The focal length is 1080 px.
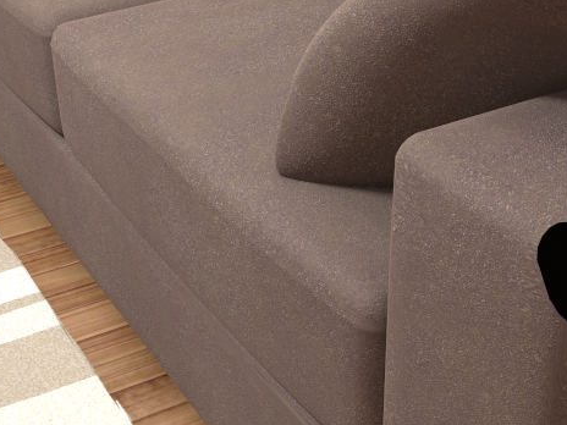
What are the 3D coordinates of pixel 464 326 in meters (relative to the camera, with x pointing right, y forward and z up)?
(0.16, 0.98, -0.10)

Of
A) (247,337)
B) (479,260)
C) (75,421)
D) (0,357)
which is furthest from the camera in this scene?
(0,357)

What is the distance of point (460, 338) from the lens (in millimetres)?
996

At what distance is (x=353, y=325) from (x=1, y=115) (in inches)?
56.4

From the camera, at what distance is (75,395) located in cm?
186

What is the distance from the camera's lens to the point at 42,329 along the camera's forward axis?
2.02 metres

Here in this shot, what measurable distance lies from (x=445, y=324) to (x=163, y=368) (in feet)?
2.97

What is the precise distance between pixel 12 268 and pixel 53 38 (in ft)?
1.81

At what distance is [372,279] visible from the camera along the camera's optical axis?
1.18m

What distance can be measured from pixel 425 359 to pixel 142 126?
0.68 m

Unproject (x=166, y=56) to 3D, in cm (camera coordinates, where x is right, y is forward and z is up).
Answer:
(-19, 172, 25)

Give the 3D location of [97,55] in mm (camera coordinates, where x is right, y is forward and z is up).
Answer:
(-304, 1761, 256)

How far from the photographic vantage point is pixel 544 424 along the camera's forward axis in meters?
0.93

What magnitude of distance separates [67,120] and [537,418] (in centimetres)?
120

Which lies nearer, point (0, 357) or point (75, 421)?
point (75, 421)

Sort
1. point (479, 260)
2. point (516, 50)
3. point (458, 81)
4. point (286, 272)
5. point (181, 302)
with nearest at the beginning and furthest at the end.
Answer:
1. point (479, 260)
2. point (516, 50)
3. point (458, 81)
4. point (286, 272)
5. point (181, 302)

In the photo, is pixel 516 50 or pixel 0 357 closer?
pixel 516 50

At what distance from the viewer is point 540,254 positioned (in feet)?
4.04

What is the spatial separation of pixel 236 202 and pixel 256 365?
0.79 ft

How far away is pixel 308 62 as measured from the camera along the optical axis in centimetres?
125

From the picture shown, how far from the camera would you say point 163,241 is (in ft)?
5.31

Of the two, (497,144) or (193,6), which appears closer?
(497,144)

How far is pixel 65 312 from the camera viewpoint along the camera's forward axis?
2082 millimetres
